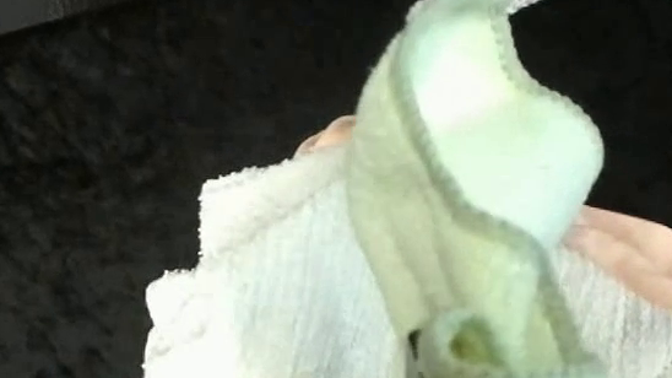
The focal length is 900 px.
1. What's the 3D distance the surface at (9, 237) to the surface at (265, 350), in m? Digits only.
0.174
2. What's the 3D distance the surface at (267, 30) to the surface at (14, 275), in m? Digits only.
0.153
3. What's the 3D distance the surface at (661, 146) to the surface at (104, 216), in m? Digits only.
0.237
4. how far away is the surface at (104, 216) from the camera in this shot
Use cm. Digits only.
38.6
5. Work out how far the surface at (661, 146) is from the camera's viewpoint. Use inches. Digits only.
15.1
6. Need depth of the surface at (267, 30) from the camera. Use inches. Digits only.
15.4
